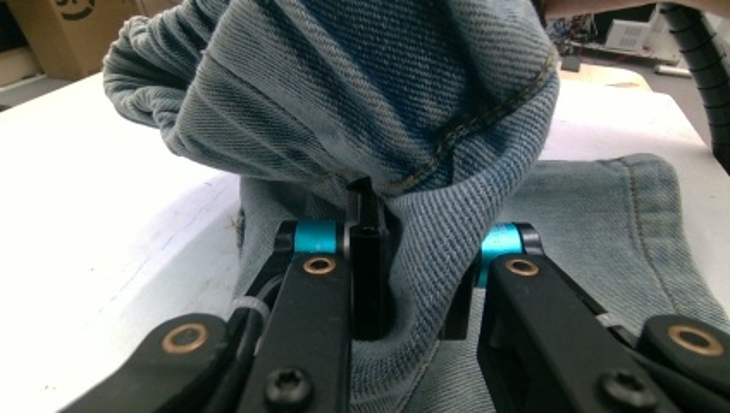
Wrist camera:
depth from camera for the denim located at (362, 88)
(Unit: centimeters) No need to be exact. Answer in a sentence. From where the picture was taken, the denim located at (362, 88) is about 8 cm away.
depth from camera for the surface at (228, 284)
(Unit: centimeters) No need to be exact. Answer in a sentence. From where the picture was taken, the surface at (228, 284) is about 17 cm away.
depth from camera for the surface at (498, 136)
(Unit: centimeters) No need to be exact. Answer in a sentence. From where the picture was taken, the surface at (498, 136) is about 8 cm away.
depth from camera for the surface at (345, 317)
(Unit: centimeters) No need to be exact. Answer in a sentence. From where the picture was taken, the surface at (345, 317) is about 6 cm away.
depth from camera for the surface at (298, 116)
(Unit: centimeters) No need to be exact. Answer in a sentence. From where the picture was taken, the surface at (298, 116) is about 9 cm away.
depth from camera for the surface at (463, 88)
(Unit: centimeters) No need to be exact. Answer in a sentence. From where the picture was taken, the surface at (463, 88) is about 8 cm away.
